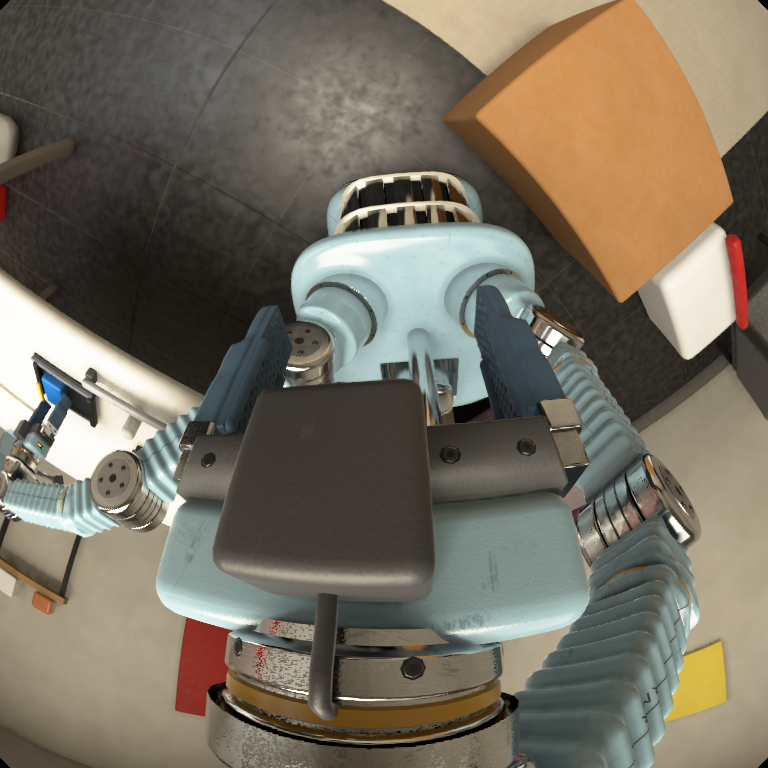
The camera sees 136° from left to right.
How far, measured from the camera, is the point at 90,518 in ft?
0.918

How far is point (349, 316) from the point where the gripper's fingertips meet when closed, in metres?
0.400

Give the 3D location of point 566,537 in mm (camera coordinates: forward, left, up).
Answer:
(51, -35, -30)

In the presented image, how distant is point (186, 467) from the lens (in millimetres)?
73

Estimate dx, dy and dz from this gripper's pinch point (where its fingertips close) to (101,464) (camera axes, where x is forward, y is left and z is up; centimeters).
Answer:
(15.9, 38.4, -14.3)

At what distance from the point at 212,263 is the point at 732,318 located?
6.795ft

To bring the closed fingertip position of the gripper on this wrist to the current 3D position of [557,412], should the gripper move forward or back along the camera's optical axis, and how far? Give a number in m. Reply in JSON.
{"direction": "back", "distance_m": 0.072}

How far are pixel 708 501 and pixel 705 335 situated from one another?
106.7 centimetres

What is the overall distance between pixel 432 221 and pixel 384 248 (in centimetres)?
17.6

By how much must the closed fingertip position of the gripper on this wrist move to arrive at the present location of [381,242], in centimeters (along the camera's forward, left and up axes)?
(39.4, 0.2, 22.4)

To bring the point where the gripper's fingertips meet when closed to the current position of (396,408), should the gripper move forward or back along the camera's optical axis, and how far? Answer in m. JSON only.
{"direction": "back", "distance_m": 0.103}

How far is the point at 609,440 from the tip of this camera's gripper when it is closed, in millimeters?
259

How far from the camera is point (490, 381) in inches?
5.03

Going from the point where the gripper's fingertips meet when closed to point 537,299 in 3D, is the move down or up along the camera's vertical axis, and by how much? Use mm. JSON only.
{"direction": "up", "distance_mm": 118}

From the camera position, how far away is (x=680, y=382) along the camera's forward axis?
145.2cm

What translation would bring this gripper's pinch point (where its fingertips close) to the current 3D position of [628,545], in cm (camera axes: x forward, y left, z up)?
(0.4, -17.2, -14.4)

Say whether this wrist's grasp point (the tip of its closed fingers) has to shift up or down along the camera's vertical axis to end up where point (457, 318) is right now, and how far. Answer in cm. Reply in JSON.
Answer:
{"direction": "up", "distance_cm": 9.3}

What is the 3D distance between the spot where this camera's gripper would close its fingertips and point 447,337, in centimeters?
56.2

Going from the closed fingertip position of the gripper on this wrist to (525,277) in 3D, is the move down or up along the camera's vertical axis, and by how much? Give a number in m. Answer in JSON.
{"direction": "up", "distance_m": 0.180}

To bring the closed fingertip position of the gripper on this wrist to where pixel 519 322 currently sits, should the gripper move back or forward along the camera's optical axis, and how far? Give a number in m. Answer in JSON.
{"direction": "back", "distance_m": 0.039}
